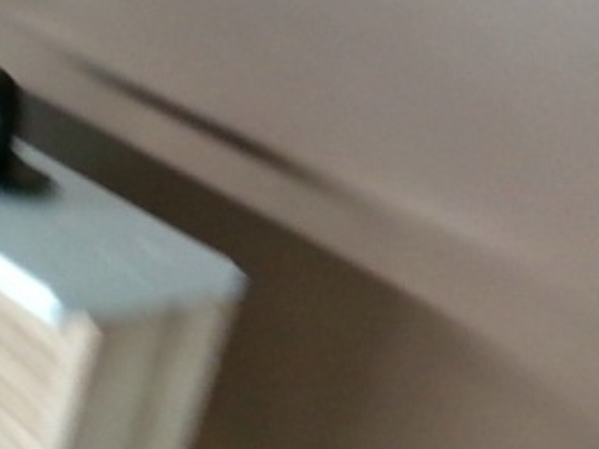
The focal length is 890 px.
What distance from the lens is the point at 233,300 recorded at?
0.439 m

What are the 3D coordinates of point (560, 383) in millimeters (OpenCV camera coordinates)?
(103, 62, 345)

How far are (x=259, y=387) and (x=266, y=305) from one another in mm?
42

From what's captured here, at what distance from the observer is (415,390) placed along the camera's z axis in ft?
1.259

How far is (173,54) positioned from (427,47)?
143 millimetres

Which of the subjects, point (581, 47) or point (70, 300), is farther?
point (581, 47)

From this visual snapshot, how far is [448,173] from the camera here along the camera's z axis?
0.366 meters

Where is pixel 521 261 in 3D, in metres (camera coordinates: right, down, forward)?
(0.089, 0.015, 0.350)

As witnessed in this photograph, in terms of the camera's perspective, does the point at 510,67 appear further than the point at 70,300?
Yes

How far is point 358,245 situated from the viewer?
39.5 centimetres

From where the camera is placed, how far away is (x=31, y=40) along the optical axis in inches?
20.18

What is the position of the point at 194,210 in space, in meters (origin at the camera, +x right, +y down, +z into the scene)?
(-0.052, -0.007, 0.450)

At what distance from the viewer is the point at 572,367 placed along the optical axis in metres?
0.342

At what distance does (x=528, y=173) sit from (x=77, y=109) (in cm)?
26.2

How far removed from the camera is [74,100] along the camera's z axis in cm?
49.5

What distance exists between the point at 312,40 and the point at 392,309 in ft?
0.411

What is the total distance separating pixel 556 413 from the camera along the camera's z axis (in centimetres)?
34.7

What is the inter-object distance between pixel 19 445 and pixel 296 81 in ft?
0.645

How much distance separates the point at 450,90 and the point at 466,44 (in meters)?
0.020

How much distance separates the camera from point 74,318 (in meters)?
0.264
